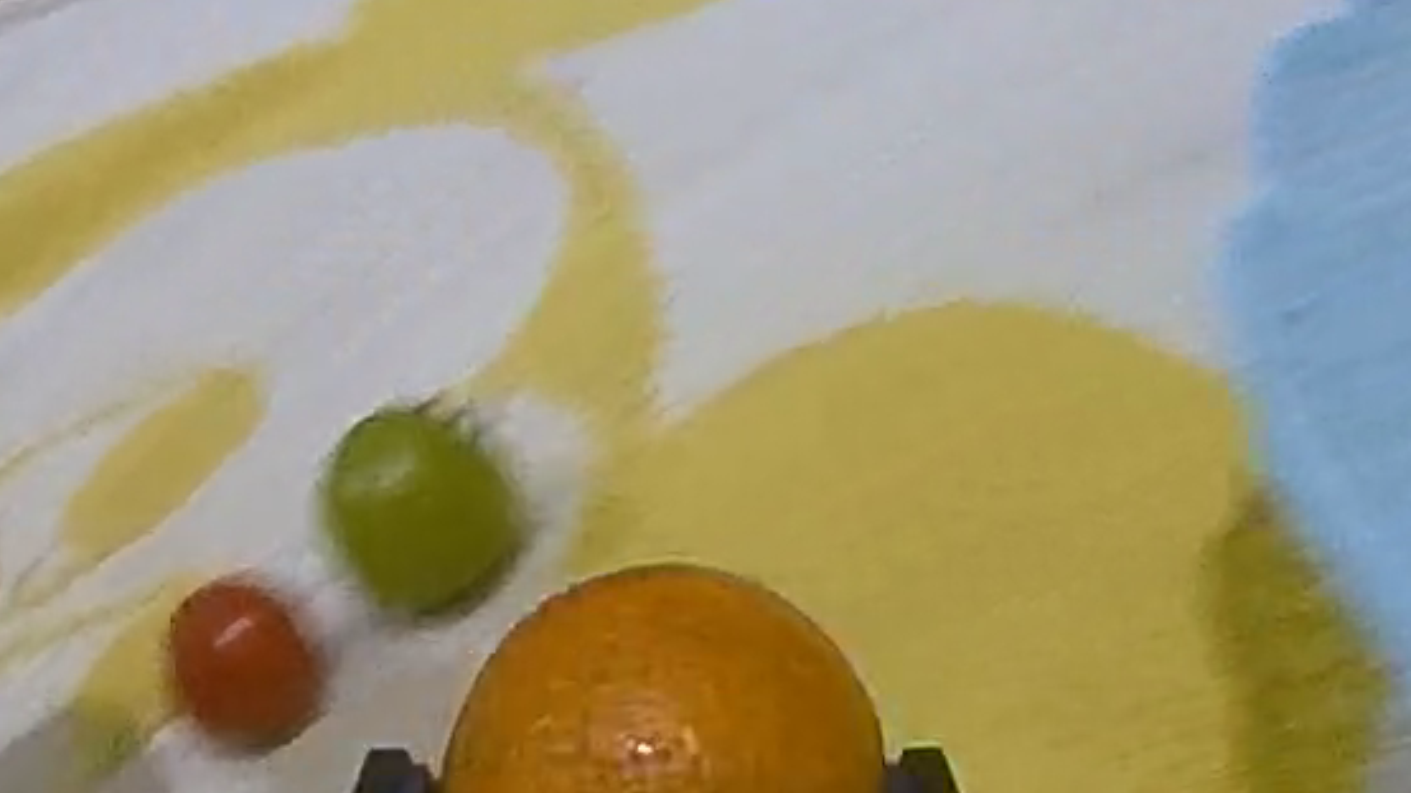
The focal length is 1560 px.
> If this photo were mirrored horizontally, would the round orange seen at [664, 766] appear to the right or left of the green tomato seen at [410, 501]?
Left.
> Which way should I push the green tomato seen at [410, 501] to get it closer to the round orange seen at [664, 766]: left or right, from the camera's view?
Right.
